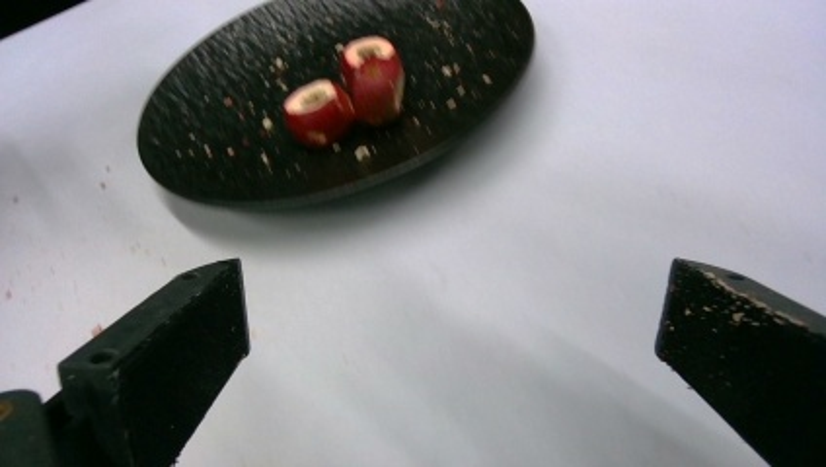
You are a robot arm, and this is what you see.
1. If this photo were printed and then turned round through a half circle, which side would the round black plate at pixel x=223, y=156 be on, right or left?
[1] right [2] left
1
2. Is the round black plate at pixel x=223, y=156 closer to the image's left edge than to its right edge?
[1] yes [2] no
1
